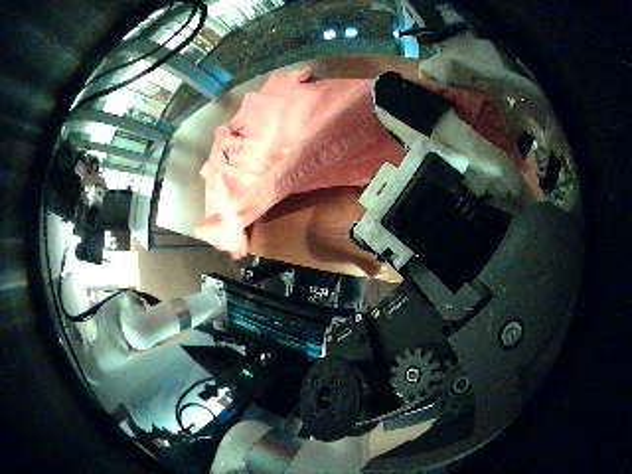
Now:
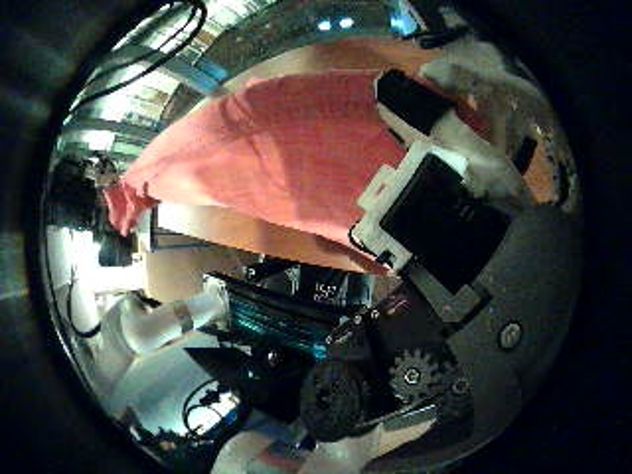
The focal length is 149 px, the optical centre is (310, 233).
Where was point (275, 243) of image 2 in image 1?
[273, 245]
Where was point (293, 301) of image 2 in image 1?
[291, 301]
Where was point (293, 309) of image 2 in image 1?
[291, 309]
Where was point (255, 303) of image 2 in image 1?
[253, 303]
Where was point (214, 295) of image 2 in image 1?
[212, 294]
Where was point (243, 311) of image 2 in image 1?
[241, 310]
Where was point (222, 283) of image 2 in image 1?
[219, 283]
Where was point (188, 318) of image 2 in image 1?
[187, 317]
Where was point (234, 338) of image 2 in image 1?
[229, 337]
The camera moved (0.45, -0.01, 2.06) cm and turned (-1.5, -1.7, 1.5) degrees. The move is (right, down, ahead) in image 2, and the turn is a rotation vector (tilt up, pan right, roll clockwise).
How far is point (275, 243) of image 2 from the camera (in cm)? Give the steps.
Match in image 1: (273, 245)
Lens distortion: small
With the camera's turn undone = (273, 245) rotated by (1.5, 1.7, -1.5) degrees = (278, 242)
Parallax in x = 278 - 275 = 3 px, too small to triangulate
Depth by eye: about 27.7 cm
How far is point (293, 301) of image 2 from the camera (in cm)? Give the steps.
Match in image 1: (291, 301)
Lens distortion: small
With the camera's turn undone = (291, 301) rotated by (1.5, 1.7, -1.5) degrees = (297, 297)
Parallax in x = 297 - 293 = 4 px, too small to triangulate
Depth by eye: about 34.4 cm
